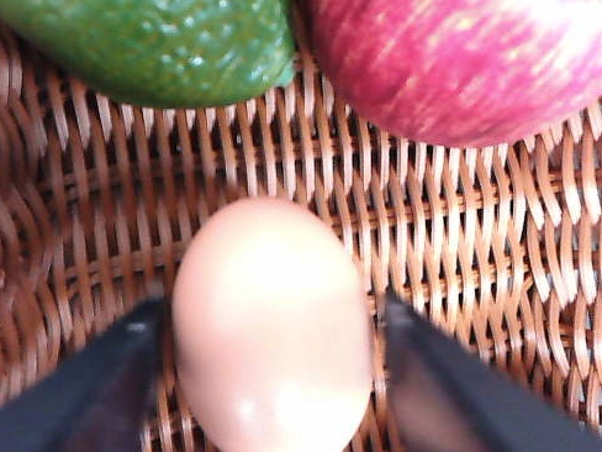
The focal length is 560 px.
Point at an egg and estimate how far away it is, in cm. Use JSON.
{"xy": [270, 316], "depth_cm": 10.9}
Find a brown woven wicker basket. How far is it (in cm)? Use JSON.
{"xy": [35, 203], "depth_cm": 13.2}
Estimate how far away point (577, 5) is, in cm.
8.3
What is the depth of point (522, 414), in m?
0.078
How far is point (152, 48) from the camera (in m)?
0.098
